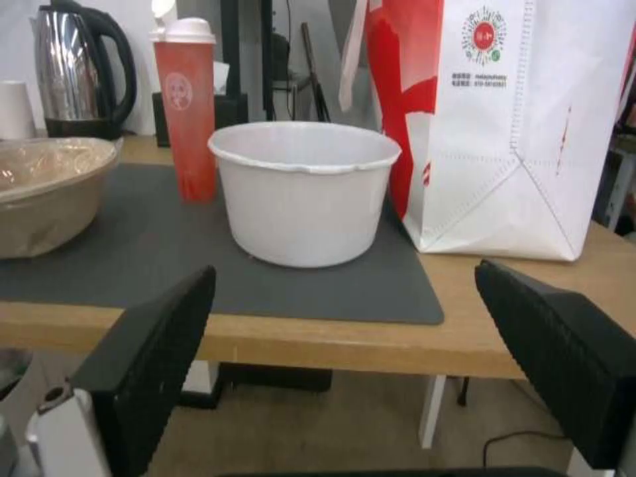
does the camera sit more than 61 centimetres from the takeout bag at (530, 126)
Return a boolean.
false
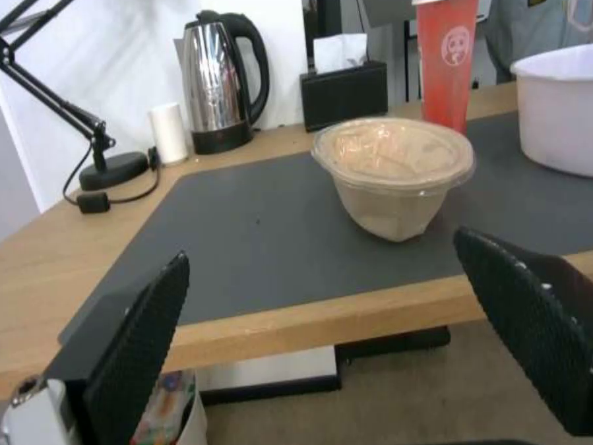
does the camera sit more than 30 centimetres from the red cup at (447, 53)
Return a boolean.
true
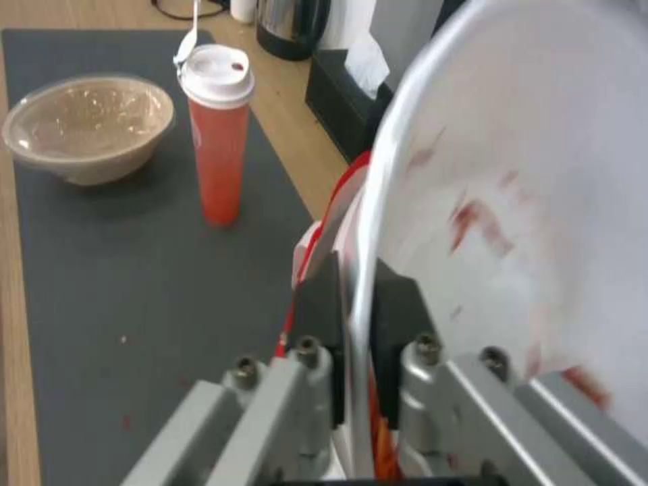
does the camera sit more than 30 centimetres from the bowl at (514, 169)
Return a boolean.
false
